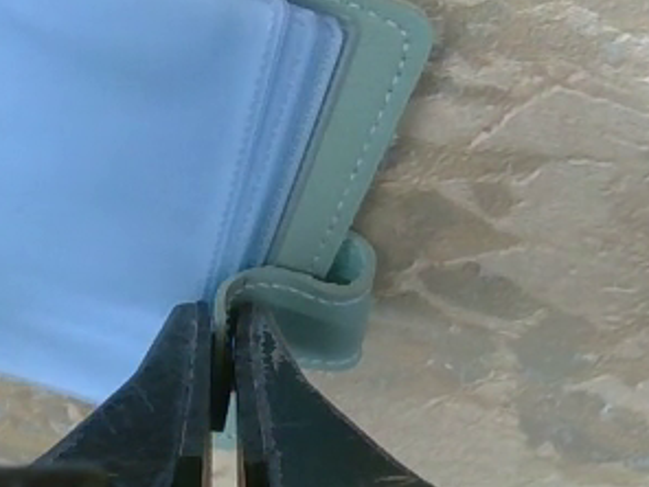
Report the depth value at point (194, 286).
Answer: about 14.8 cm
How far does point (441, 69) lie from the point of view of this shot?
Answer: about 13.1 cm
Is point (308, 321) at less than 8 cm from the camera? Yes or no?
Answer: no
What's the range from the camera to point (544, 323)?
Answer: about 15.5 cm
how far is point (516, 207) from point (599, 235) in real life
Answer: about 1.4 cm
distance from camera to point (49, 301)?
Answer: about 15.4 cm
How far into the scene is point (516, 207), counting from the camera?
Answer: about 14.3 cm
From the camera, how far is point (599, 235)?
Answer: about 14.4 cm
